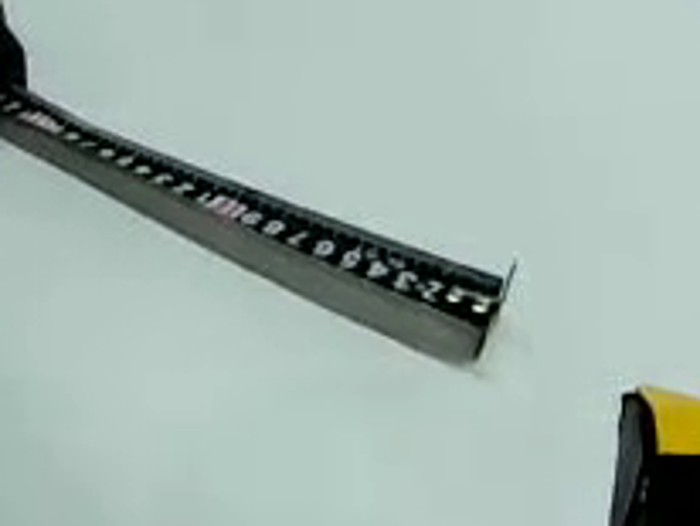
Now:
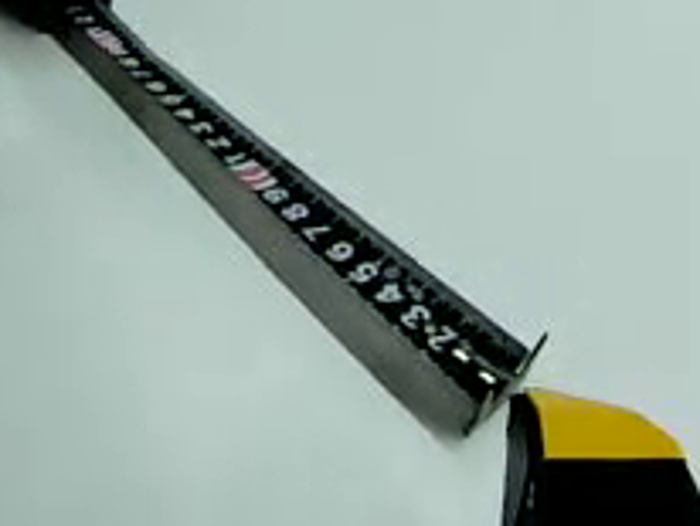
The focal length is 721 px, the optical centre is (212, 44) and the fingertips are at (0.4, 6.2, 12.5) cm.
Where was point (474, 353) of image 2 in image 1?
[465, 292]
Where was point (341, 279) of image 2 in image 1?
[335, 270]
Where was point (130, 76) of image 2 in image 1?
[75, 148]
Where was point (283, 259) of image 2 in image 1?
[275, 267]
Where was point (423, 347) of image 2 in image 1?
[421, 301]
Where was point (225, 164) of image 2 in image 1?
[197, 204]
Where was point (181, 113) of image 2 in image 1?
[138, 170]
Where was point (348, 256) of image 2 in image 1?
[332, 250]
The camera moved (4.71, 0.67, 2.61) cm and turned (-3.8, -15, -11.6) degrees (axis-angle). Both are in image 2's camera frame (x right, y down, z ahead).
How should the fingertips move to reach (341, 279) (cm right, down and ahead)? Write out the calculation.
In image 1: (335, 270)
Lens distortion: small
Without the rotation = (335, 270) rotated by (3.8, 15, 11.6) degrees = (489, 274)
Shift in x = 489 - 341 = 148 px
Pixels from centre = 489 - 212 = 277 px
Depth = (focal length · move right - pixels from centre · move ahead) / shift = (721 · 4.71 - 277 · 2.61) / 148 = (3395.91 - 722.97) / 148 = 2672.94 / 148 = 18.1 cm
Right of the camera ≈ 3.4 cm
Down from the camera ≈ 6.2 cm
From the fingertips = (right, down, depth) - fingertips = (3.4, 6.2, 18.1) - (0.4, 6.2, 12.5) = (3.0, 0.0, 5.6) cm
Would the fingertips close on that exact spot? no
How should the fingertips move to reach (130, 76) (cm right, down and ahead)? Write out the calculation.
In image 1: (75, 148)
Lens distortion: small
Without the rotation = (75, 148) rotated by (3.8, 15, 11.6) degrees = (252, 88)
Shift in x = 252 - 130 = 122 px
Pixels from centre = 252 - 212 = 40 px
Depth = (focal length · move right - pixels from centre · move ahead) / shift = (721 · 4.71 - 40 · 2.61) / 122 = (3395.91 - 104.4) / 122 = 3291.51 / 122 = 27.0 cm
Right of the camera = (x - centre x) · depth / focal length = (130 - 212) · 27.0 / 721 = -3.1 cm
Down from the camera = (y - centre y) · depth / focal length = (76 - 44) · 27.0 / 721 = 1.2 cm
From the fingertips = (right, down, depth) - fingertips = (-3.1, 1.2, 27.0) - (0.4, 6.2, 12.5) = (-3.5, -5.0, 14.5) cm
Would the fingertips close on that exact spot? no
